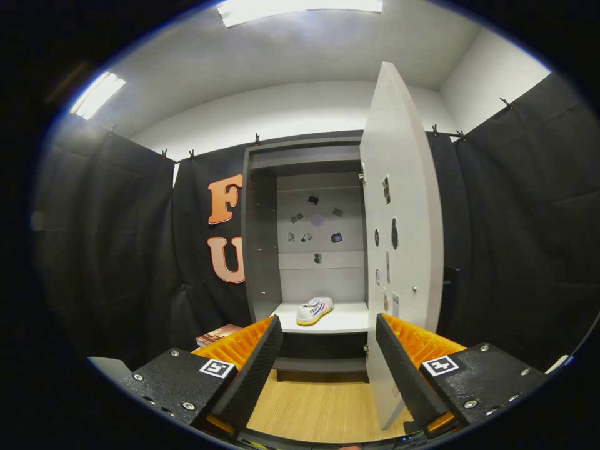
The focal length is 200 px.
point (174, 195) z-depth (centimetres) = 115
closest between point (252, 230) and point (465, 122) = point (252, 230)
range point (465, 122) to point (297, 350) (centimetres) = 208
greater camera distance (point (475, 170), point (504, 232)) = point (475, 170)
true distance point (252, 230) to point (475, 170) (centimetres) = 112
